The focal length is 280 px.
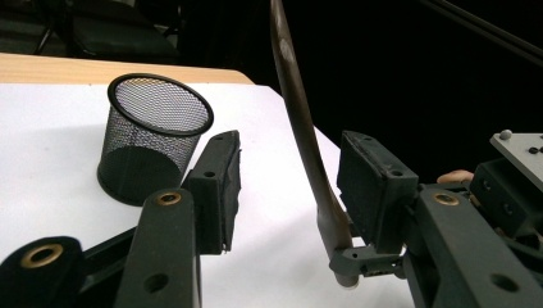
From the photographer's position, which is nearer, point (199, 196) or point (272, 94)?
point (199, 196)

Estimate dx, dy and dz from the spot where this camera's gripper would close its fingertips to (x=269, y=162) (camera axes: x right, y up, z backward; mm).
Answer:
(-13, -11, -323)

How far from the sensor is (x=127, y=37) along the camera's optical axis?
38.41 inches

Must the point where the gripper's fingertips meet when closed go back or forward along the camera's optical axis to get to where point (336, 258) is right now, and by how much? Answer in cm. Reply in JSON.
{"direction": "forward", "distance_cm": 6.2}

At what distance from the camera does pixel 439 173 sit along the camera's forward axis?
102.4cm

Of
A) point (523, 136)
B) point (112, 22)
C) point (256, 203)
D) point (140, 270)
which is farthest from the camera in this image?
point (112, 22)

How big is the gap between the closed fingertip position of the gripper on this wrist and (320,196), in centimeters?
3.1

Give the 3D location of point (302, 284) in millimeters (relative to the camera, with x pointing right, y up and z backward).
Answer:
(33, -138, -294)

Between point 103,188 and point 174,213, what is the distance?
0.800ft

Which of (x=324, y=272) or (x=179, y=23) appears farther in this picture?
(x=179, y=23)

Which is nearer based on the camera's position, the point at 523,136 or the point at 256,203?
the point at 523,136

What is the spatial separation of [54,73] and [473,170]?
116.4 centimetres

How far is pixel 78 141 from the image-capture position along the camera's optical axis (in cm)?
29.3

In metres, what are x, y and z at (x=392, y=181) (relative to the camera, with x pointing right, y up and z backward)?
(0.034, -0.008, -0.078)

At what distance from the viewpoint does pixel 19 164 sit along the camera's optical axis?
24.5 cm

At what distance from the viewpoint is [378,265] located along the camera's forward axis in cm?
17.4

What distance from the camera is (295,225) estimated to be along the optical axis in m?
0.357

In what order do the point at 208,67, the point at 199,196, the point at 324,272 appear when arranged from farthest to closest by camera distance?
the point at 208,67, the point at 324,272, the point at 199,196

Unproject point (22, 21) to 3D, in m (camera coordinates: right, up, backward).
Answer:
(-1.292, 0.689, -1.436)

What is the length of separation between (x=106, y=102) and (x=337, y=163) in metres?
0.393

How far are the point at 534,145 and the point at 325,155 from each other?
0.378m

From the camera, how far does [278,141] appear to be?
19.50 inches

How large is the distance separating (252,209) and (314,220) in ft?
0.309

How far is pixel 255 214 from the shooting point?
336 millimetres

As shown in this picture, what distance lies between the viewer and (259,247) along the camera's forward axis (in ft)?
0.995

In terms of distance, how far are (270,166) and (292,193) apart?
0.180ft

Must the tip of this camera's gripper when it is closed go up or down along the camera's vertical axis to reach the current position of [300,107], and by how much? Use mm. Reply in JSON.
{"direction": "up", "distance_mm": 20}
